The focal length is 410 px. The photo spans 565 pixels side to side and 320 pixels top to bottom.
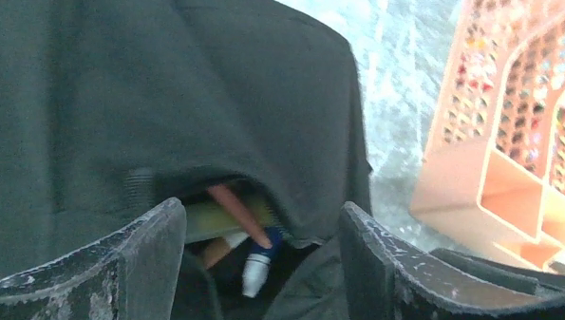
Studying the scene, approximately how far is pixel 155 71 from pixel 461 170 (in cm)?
31.7

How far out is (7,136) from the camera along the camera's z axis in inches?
7.69

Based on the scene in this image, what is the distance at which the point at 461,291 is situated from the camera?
0.230 ft

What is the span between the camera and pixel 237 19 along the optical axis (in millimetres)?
313

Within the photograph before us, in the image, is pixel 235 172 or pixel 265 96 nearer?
pixel 235 172

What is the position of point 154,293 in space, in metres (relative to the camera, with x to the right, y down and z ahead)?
(-0.035, 0.036, 0.110)

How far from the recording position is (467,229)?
16.33 inches

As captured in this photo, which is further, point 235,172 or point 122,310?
point 235,172

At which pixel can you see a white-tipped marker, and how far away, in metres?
(256, 274), 0.268 metres

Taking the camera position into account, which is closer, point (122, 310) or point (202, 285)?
point (122, 310)

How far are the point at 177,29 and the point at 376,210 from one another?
0.289 metres

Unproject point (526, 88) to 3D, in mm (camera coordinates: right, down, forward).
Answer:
(292, -85, 490)

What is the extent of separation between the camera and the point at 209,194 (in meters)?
0.254

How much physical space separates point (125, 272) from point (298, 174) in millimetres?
193

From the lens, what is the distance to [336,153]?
0.980 feet

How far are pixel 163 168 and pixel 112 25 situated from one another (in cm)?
7.8

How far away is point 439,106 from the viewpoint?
485mm

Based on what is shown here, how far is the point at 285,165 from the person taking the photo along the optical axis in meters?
0.276

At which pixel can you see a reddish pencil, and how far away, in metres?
(242, 216), 0.254 metres
